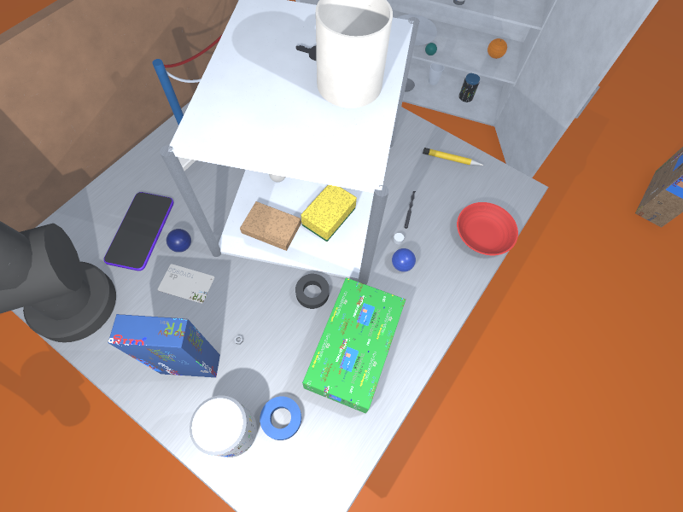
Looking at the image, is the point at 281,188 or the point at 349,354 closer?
the point at 349,354

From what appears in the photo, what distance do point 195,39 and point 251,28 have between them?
1.205 ft

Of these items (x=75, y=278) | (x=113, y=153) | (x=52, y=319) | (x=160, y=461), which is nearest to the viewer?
(x=75, y=278)

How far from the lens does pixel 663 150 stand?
201.2 cm

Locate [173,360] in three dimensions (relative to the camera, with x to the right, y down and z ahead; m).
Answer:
(-0.232, 0.144, 0.603)

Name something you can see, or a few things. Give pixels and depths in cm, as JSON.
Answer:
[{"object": "box", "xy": [354, 346], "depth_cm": 68.2}, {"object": "card", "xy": [186, 283], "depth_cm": 77.4}, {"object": "can", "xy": [223, 427], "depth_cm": 57.1}, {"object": "phone", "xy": [139, 231], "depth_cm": 80.8}]

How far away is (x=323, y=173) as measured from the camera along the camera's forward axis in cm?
54.1

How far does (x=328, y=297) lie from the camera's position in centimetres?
76.9

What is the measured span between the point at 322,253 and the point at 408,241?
16.6cm

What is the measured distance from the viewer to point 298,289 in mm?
757

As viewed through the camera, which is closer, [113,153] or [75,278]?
[75,278]

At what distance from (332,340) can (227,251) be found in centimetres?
26.4

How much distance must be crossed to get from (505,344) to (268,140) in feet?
4.32

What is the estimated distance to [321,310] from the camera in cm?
76.2

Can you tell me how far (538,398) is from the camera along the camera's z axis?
4.920 ft

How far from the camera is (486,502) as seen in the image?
135.6 centimetres

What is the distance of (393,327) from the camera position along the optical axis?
0.70 metres

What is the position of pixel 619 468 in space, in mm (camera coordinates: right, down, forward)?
(898, 689, 1412)
